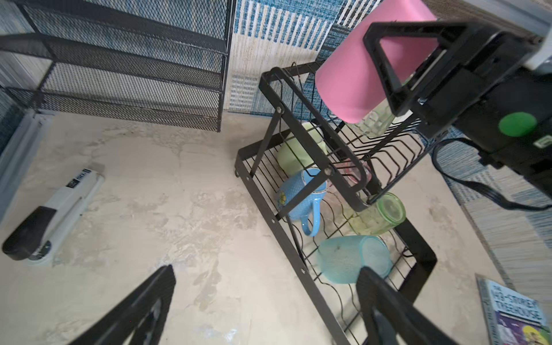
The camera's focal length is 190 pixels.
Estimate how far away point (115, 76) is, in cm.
39.9
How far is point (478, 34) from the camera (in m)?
0.106
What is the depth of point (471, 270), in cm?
51.4
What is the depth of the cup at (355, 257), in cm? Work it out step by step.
True size ≈ 12.5 cm
Edge pixels: (320, 264), (389, 252)
Size in pixels = √((389 − 320)² + (264 − 252)²) = 70 px
Distance = focal length × true size ÷ size in pixels = 190 × 12.5 ÷ 70 = 33.9 cm
